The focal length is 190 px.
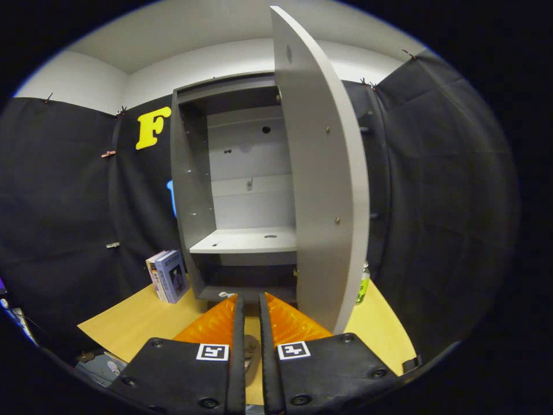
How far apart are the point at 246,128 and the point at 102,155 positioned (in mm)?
941

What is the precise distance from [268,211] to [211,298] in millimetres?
454

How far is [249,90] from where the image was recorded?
458 mm

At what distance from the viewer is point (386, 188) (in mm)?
1009

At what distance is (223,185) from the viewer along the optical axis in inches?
30.72

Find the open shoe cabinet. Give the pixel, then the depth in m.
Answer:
(245, 190), 0.782 m

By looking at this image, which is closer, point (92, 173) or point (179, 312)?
point (179, 312)

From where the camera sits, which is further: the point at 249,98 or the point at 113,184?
the point at 113,184

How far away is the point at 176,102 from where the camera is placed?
44.1 cm

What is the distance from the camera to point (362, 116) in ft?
3.126

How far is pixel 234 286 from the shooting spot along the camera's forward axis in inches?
23.65

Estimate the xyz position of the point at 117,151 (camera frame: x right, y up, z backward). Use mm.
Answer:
(-991, 432, -835)

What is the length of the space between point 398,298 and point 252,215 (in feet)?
3.510

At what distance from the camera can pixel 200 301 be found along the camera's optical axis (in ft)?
2.155

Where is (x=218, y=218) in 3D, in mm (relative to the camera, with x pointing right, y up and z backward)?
(-253, -53, -798)

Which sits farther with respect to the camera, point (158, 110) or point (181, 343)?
point (158, 110)

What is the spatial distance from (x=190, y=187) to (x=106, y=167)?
2.765 feet

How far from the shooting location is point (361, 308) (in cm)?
56.3
